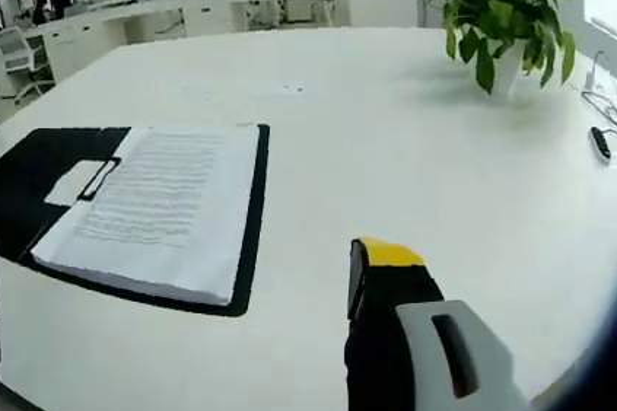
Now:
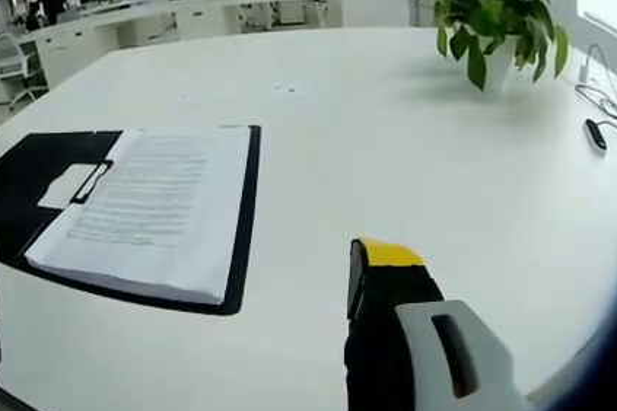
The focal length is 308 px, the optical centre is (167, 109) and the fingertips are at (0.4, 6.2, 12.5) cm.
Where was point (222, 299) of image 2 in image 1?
[229, 300]
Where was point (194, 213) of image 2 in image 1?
[202, 213]
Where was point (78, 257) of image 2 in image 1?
[84, 255]
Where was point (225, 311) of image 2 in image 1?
[232, 312]
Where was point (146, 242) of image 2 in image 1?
[153, 241]
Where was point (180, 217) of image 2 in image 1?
[187, 217]
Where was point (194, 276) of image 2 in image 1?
[201, 276]
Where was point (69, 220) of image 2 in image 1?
[76, 218]
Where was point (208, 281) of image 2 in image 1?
[215, 281]
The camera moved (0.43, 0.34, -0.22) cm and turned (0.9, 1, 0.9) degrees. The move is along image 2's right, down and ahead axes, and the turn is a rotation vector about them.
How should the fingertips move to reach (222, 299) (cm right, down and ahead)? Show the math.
In image 1: (229, 300)
Lens distortion: too large to triangulate
Estimated depth ≈ 21.7 cm
Right of the camera ≈ 4.6 cm
Down from the camera ≈ 15.7 cm
From the fingertips = (right, down, depth) - fingertips = (4.6, 15.7, 21.7) - (0.4, 6.2, 12.5) = (4.2, 9.5, 9.2) cm
Is that point where the fingertips would close? no
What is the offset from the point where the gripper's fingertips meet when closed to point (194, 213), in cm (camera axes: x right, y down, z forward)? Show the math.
In image 1: (202, 213)
Lens distortion: small
Without the rotation = (202, 213) rotated by (-0.9, -1, -0.9) degrees = (198, 218)
Shift in y = 218 - 213 = 5 px, too small to triangulate
Estimated depth ≈ 31.8 cm
Right of the camera ≈ 3.0 cm
Down from the camera ≈ 11.2 cm
From the fingertips = (right, down, depth) - fingertips = (3.0, 11.2, 31.8) - (0.4, 6.2, 12.5) = (2.6, 5.0, 19.3) cm
Is that point where the fingertips would close? no
